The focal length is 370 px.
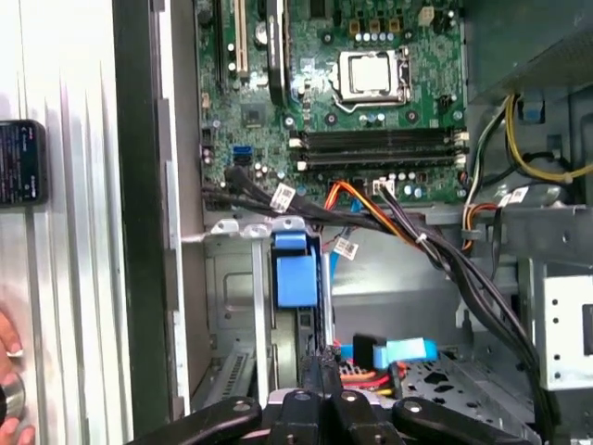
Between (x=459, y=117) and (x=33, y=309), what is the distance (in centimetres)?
44.2

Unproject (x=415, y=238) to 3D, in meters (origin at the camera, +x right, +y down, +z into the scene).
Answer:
(0.092, 0.009, 0.282)

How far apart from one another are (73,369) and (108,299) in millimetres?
76

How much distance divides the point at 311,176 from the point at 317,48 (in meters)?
0.118

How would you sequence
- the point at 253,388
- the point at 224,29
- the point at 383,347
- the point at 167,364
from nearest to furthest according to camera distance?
the point at 383,347
the point at 167,364
the point at 253,388
the point at 224,29

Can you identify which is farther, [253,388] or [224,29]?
[224,29]

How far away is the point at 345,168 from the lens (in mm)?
326

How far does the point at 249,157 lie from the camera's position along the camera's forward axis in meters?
0.328

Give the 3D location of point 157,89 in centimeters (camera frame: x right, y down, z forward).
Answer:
(-6.9, -6.8, 18.1)

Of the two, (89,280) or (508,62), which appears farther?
(89,280)

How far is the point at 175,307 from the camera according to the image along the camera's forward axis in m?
0.185

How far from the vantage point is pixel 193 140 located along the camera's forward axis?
30.6cm

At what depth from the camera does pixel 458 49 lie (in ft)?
1.112

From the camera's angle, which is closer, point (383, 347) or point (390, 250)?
point (383, 347)

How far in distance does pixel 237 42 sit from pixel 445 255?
251mm

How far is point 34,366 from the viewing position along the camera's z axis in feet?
1.148

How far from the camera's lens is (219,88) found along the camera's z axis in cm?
33.3

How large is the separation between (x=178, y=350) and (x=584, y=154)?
384 millimetres

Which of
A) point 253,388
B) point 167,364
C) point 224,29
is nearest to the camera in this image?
point 167,364

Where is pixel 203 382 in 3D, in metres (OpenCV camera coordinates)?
(-0.073, 0.123, 0.287)

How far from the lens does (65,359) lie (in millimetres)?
351

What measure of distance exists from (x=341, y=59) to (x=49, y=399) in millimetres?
425

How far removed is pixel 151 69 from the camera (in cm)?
17.8
